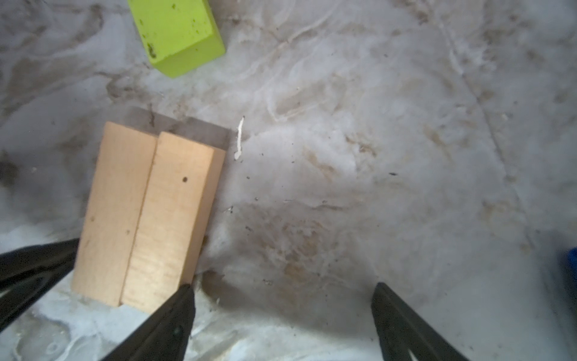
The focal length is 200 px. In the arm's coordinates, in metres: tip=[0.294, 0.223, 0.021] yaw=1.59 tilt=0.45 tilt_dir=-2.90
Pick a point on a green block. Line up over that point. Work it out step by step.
Green block: pixel (178, 30)
Where the gripper would land: (283, 287)
Error right in the picture ≈ -0.041 m
Error up in the picture ≈ 0.107 m
Picture right, in the arm's axes = (cos(yaw), sin(yaw)) = (cos(1.59), sin(1.59)) = (-0.019, 1.000)
Picture up, in the arm's axes = (-sin(yaw), cos(yaw)) = (-1.000, -0.019)
Move = error right × picture right + error up × picture up = -0.041 × (-0.019, 1.000) + 0.107 × (-1.000, -0.019) = (-0.106, -0.043) m
Goal = tip + move = (0.294, 0.223) + (-0.106, -0.043) = (0.188, 0.180) m
Length of the move = √((-0.106)² + (-0.043)²) = 0.114 m
Lined up to begin with (within 0.02 m)? 0.114 ≥ 0.02, so no
